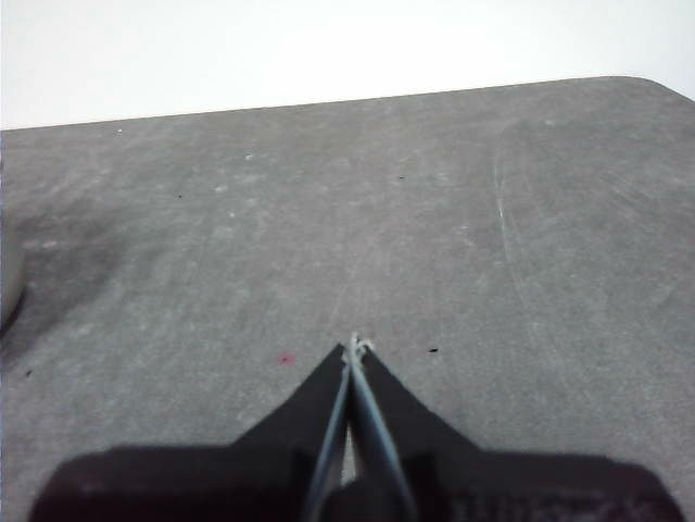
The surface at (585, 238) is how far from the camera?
Approx. 38.1 cm

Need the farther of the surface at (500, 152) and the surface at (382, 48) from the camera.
The surface at (382, 48)

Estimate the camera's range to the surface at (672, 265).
Approx. 34.4 cm

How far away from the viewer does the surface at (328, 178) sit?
Approx. 51.1 cm

